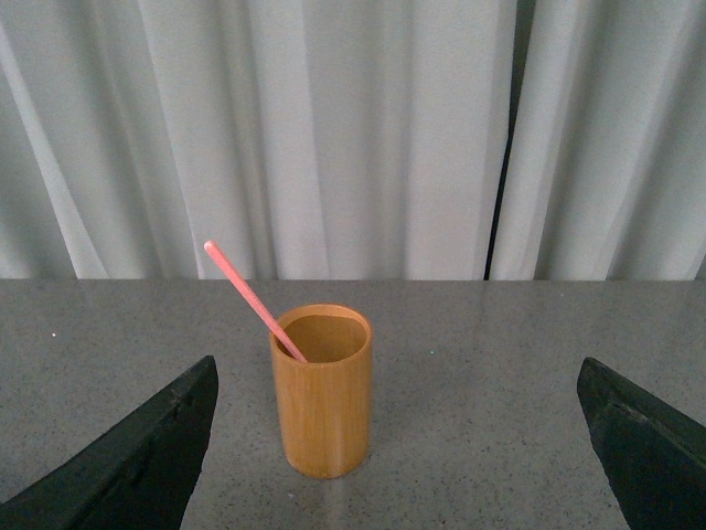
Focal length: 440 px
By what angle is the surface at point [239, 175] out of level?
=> 89°.
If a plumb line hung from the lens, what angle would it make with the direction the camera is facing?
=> 61°.
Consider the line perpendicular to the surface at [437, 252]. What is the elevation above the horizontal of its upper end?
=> 4°.
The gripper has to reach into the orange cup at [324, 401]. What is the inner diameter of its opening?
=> 7.3 cm.
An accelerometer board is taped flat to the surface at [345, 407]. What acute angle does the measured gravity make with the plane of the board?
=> 0°.
